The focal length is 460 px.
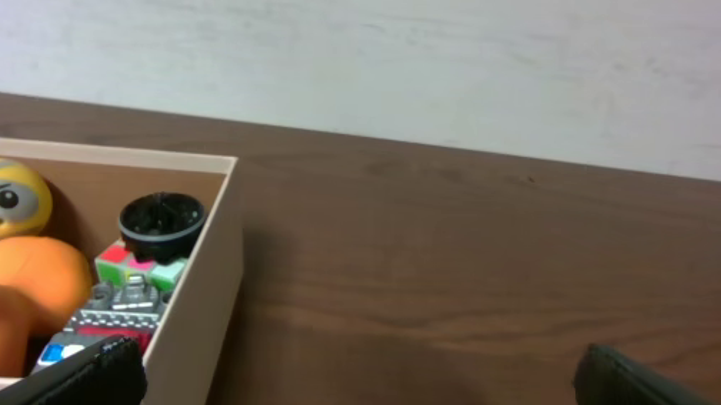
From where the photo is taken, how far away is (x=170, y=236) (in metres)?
0.269

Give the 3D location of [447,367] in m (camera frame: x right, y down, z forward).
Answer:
(0.058, 0.109, 0.306)

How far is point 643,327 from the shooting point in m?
0.357

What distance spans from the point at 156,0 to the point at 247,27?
0.113 m

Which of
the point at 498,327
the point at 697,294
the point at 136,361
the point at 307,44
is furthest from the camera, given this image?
the point at 307,44

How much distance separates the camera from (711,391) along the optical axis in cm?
30.9

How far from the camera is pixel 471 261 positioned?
1.333 ft

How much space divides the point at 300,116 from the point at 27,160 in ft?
1.149

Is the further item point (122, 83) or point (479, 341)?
point (122, 83)

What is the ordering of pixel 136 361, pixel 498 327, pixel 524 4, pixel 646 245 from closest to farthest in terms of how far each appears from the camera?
pixel 136 361 → pixel 498 327 → pixel 646 245 → pixel 524 4

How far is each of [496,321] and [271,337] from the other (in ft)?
0.540

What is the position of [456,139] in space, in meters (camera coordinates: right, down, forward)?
(0.125, -0.083, 0.609)

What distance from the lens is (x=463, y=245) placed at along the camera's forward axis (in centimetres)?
42.4

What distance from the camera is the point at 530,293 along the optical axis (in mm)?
378

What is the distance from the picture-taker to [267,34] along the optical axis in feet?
1.837

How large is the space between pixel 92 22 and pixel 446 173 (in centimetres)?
47.3

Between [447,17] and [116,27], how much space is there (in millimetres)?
405

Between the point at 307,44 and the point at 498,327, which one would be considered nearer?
the point at 498,327

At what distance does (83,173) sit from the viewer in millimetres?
307

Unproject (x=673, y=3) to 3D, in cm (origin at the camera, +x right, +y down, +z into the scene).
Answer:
(34.2, -21.7, 50.9)

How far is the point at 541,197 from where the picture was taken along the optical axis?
0.519 m

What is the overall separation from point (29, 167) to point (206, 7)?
1.064ft

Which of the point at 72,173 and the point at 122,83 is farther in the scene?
the point at 122,83
